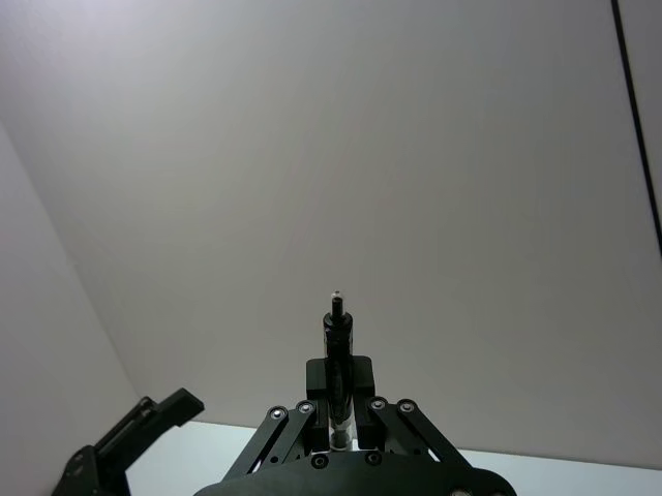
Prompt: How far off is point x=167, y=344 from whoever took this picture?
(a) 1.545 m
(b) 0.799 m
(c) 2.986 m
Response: b

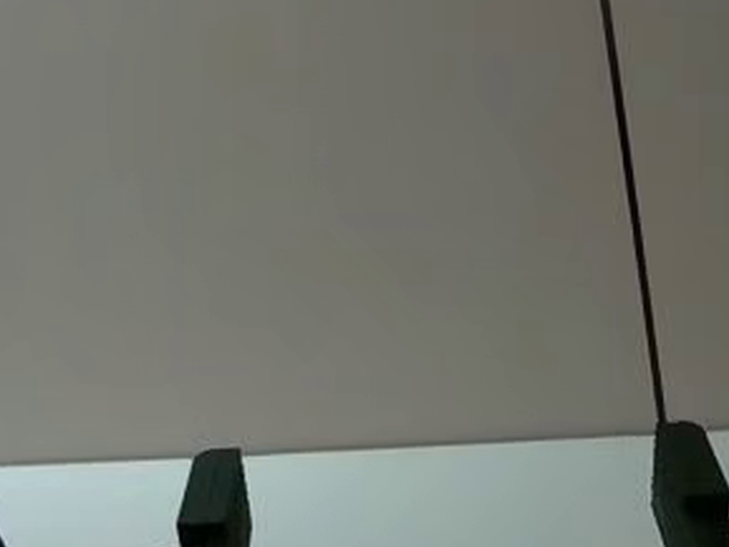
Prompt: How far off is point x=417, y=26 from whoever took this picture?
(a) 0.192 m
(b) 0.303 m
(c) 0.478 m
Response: c

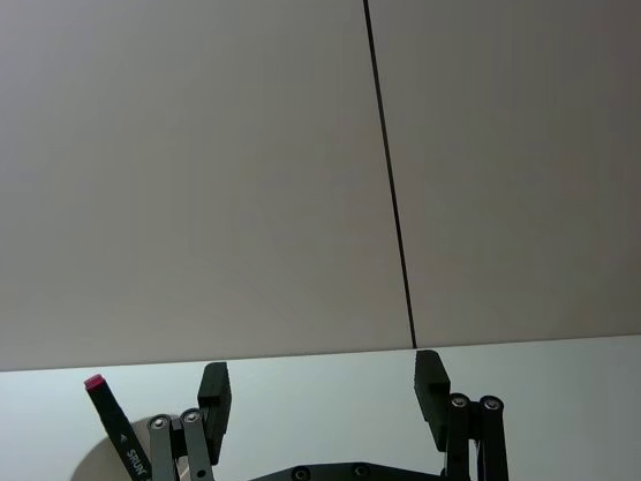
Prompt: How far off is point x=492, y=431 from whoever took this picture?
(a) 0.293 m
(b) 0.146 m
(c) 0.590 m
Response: b

